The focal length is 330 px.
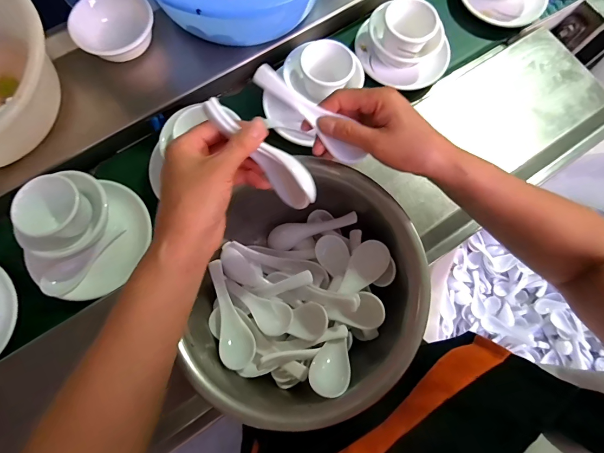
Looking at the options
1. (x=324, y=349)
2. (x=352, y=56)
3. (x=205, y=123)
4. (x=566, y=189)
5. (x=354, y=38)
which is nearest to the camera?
(x=205, y=123)

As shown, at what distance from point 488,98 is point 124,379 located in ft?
2.220

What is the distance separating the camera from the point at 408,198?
44.3cm

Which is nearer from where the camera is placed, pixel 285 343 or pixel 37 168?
pixel 285 343

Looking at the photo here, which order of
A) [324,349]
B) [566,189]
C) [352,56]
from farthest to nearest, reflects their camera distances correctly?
[566,189], [352,56], [324,349]

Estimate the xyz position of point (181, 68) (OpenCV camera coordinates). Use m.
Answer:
(-0.197, -0.258, 0.535)

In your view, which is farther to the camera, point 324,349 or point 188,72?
point 188,72

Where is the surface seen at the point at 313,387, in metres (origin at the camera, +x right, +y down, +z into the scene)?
(0.010, 0.143, 0.291)

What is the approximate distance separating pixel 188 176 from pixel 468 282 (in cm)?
79.7

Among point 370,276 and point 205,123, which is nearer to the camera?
point 205,123

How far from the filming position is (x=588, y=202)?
0.830 meters

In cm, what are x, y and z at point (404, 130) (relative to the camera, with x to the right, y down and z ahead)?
(8.7, -8.1, 27.6)

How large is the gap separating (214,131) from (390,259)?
21.1cm

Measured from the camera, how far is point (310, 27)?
548 mm

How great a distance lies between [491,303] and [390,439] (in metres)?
0.730

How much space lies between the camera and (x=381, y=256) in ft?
1.122

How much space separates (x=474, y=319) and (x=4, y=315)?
0.927 meters

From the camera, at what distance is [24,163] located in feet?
1.497

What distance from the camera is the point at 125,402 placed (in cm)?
21.0

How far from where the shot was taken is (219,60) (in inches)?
21.31

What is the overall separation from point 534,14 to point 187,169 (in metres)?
0.662

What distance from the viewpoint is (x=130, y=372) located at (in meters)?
0.210

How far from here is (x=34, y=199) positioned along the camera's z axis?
0.403 metres
